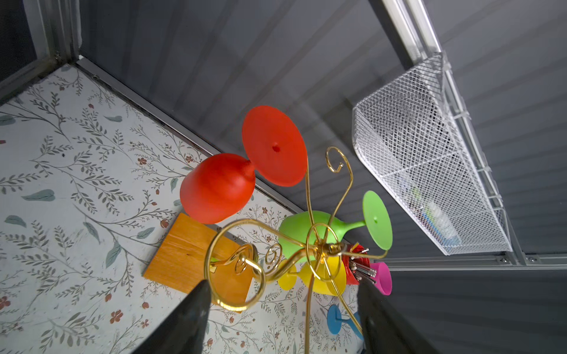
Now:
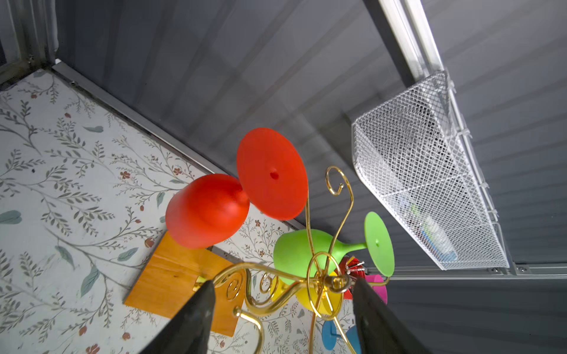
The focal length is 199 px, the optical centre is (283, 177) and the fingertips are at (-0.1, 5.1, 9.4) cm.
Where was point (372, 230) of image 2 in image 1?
[370, 207]
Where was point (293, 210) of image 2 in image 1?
[294, 178]
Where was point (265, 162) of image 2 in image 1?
[267, 136]
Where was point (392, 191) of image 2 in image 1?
[390, 171]
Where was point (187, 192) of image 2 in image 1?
[199, 169]
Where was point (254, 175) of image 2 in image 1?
[257, 149]
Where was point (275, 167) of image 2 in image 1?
[276, 141]
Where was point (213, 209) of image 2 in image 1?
[222, 182]
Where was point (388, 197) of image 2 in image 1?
[387, 178]
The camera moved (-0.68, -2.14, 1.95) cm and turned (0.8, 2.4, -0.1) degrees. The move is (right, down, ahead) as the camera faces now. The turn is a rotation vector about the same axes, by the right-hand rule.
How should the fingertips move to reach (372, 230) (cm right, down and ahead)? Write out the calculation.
In image 1: (370, 207)
Lens distortion: small, but non-square pixels can throw off triangulation
Depth by eye ≈ 25.5 cm
Right of the camera ≈ 11.3 cm
Down from the camera ≈ 6.3 cm
Offset = (right, down, depth) − fingertips = (11.3, 6.3, 25.5) − (-0.1, 5.1, 9.4) = (11.4, 1.2, 16.1) cm
If I closed now, would that point be between the fingertips? no
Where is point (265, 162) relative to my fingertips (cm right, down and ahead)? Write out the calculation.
In image 1: (267, 136)
Lens distortion: small, but non-square pixels can throw off triangulation
Depth by eye ≈ 16.0 cm
Right of the camera = (x − centre x) × depth ÷ focal length = (265 − 283) × 16.0 ÷ 199 = -1.4 cm
Down from the camera = (y − centre y) × depth ÷ focal length = (162 − 177) × 16.0 ÷ 199 = -1.2 cm
Offset = (right, down, depth) − fingertips = (-1.4, -1.2, 16.0) − (-0.1, 5.1, 9.4) = (-1.3, -6.3, 6.6) cm
If I closed now, would that point be between the fingertips? no
